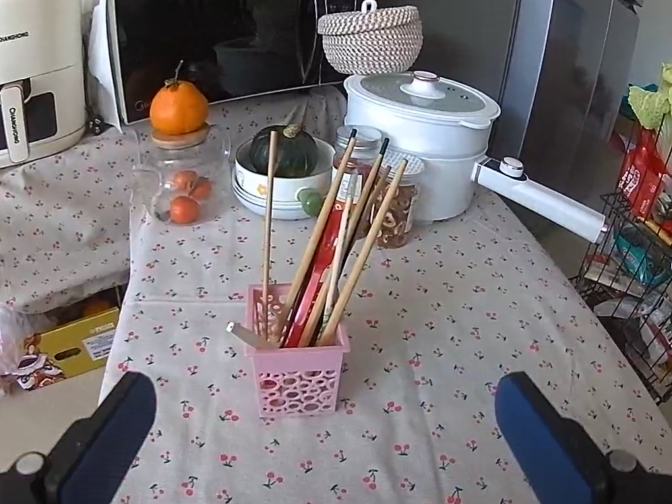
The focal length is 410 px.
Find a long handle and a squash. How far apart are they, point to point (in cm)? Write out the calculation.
Long handle: pixel (325, 336), depth ≈ 31.9 cm
Squash: pixel (299, 151), depth ≈ 55.7 cm
Difference in the image plane ≈ 21.7 cm
Depth difference = 55.7 − 31.9 = 23.8 cm
Straight-line distance = √(difference in the image plane² + depth difference²) = √(21.7² + 23.8²) = 32.2 cm
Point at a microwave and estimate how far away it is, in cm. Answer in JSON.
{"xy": [229, 20], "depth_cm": 56.0}
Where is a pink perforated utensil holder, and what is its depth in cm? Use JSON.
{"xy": [295, 380], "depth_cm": 31.6}
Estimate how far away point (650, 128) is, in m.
0.388
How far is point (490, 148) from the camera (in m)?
0.764
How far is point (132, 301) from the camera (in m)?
0.439
